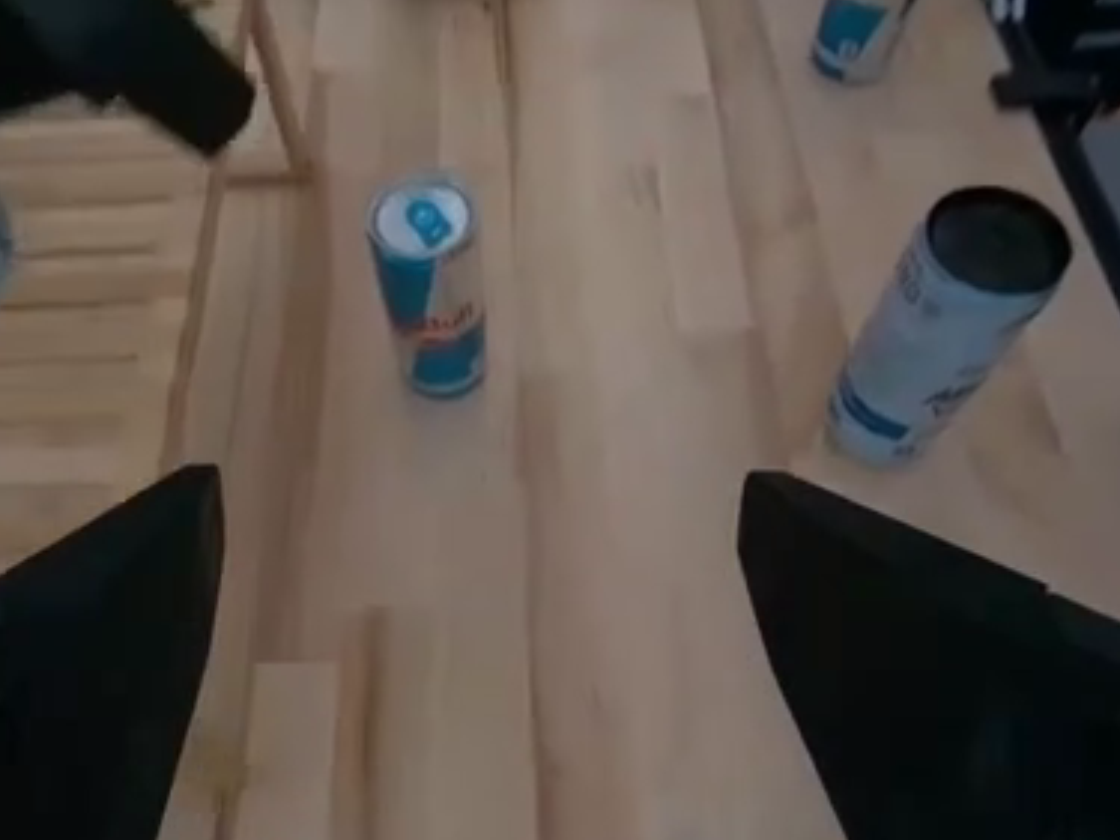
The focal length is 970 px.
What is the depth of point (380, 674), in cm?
47.1
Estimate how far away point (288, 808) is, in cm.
44.3
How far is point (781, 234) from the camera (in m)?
0.589
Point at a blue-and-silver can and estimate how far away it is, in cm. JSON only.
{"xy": [422, 225], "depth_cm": 44.6}
